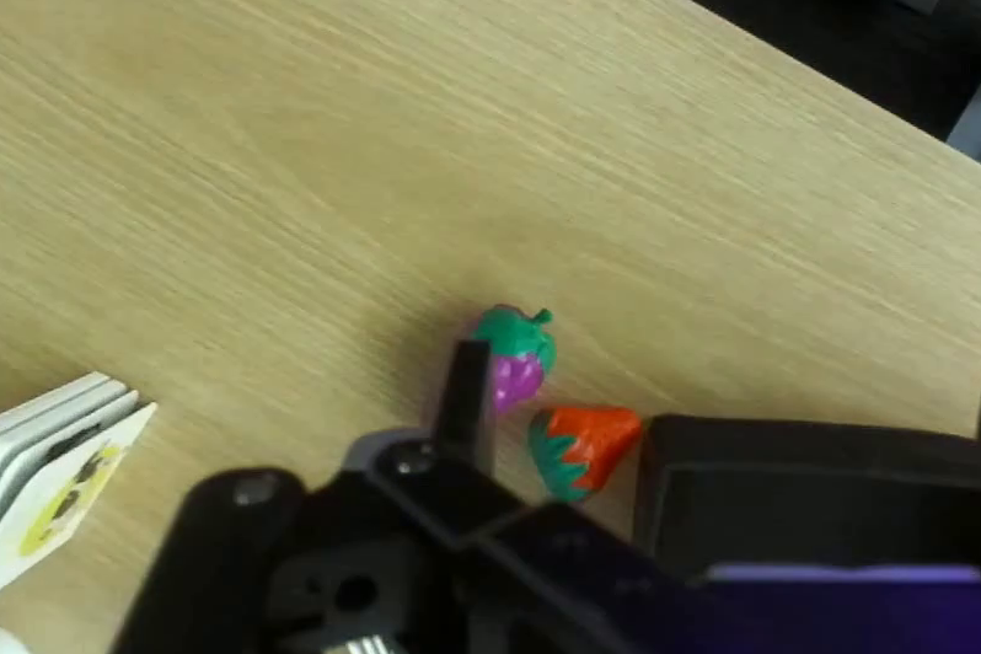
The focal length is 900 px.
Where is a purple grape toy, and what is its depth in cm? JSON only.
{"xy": [513, 332], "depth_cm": 38.4}
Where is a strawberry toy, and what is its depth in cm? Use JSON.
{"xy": [579, 437], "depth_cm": 39.1}
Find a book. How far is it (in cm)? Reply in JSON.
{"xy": [32, 461], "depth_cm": 34.9}
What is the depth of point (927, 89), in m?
1.17
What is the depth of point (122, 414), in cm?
42.3
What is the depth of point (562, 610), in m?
0.08
